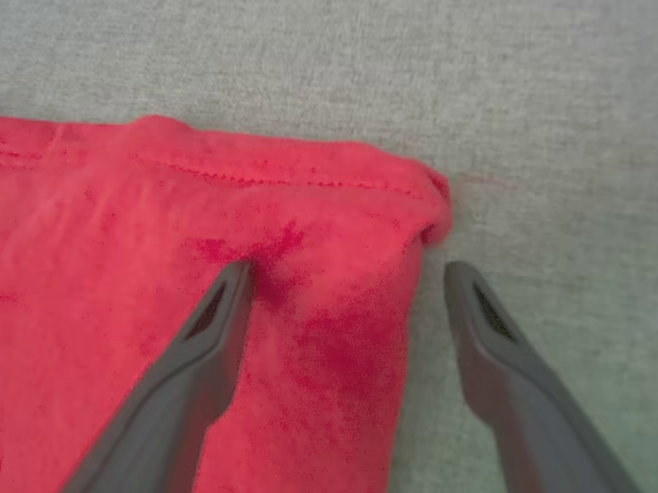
<question>Would the spot at pixel (604, 352) be farther from the viewpoint than the spot at pixel (592, 28)?</question>
<answer>No</answer>
<question>whether the spot at pixel (385, 72) is farther from the viewer than the spot at pixel (546, 258)</question>
<answer>Yes</answer>
<question>Estimate the camera's range to the spot at pixel (515, 128). A rough figure will do. Use a full sentence.</question>
<answer>In camera coordinates, the spot at pixel (515, 128) has a depth of 134 millimetres.</answer>
<question>How far from the camera would you say the spot at pixel (545, 40) is? A rough figure will do. Use a full sentence.</question>
<answer>The spot at pixel (545, 40) is at a depth of 140 millimetres.</answer>
